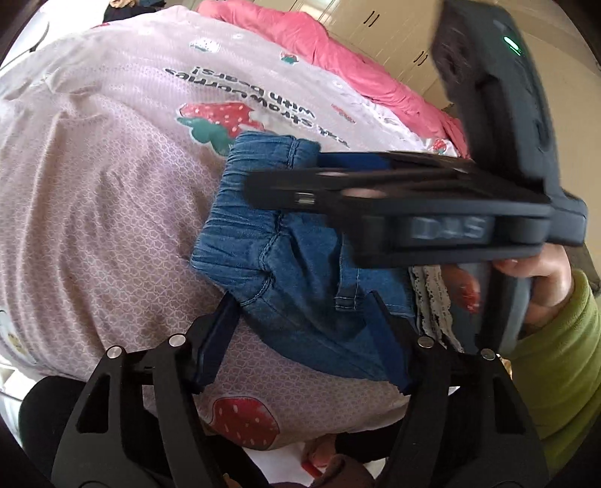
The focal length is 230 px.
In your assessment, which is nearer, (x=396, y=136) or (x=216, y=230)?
(x=216, y=230)

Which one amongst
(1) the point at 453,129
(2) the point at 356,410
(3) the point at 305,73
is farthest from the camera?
(1) the point at 453,129

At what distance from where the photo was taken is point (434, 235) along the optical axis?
6.3 cm

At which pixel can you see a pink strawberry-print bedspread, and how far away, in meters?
(113, 188), 0.100 meters

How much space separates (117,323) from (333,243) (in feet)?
0.37

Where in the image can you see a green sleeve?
(556, 337)

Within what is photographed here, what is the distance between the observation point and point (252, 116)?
22.6 centimetres

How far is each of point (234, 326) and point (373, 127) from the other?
1.729ft

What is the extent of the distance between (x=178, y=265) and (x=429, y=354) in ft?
0.38

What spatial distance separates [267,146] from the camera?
0.12m

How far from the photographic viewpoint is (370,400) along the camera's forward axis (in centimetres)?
13.4

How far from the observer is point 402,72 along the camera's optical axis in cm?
210.5

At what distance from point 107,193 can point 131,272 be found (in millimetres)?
52

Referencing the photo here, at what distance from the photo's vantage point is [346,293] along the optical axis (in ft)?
0.38

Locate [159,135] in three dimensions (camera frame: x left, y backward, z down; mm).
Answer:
(95, -123, -70)

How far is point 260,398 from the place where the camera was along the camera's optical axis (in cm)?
9.8

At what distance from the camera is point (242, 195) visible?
10.1 cm

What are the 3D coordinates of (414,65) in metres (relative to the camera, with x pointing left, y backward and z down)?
(-1.408, -2.001, -2.142)
